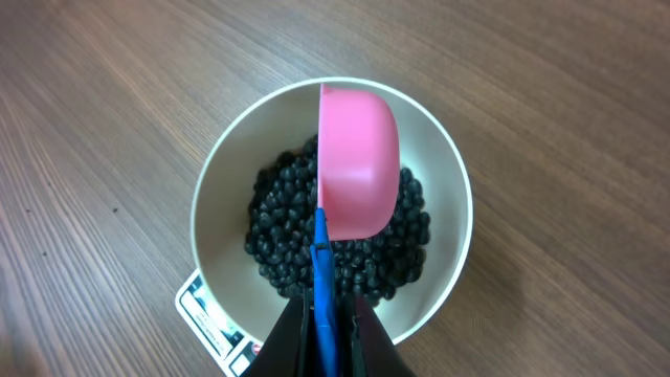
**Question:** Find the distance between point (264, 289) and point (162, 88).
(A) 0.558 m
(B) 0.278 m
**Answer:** (B) 0.278 m

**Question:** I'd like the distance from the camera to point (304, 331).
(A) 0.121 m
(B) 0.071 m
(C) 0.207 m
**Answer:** (B) 0.071 m

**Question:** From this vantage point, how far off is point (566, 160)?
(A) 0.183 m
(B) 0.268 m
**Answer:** (B) 0.268 m

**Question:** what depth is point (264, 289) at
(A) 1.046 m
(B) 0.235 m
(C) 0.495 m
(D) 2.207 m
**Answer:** (B) 0.235 m

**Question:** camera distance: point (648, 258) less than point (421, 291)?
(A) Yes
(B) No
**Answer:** (B) No

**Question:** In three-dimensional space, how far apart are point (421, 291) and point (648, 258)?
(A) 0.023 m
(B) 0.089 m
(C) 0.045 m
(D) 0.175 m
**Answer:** (D) 0.175 m

